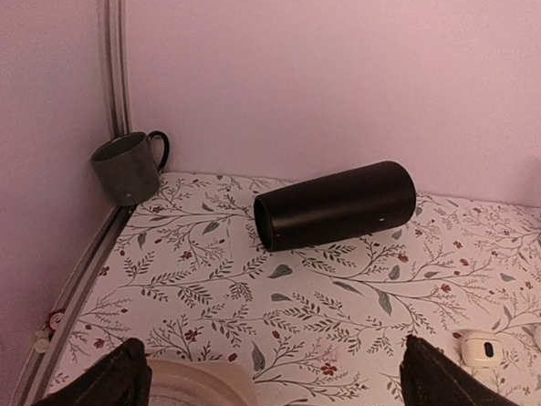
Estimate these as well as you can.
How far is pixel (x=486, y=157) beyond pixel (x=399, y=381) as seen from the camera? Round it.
Looks like 24 centimetres.

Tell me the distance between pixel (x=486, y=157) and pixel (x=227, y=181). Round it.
Looks like 49 centimetres.

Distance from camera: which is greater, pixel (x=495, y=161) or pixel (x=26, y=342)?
Probably pixel (x=495, y=161).

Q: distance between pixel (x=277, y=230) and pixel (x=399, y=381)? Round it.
Around 21 centimetres.

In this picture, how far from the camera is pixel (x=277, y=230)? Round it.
35 centimetres, roughly.

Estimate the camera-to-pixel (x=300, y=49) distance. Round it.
About 41 centimetres.

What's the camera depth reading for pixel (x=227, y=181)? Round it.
Its depth is about 52 centimetres.

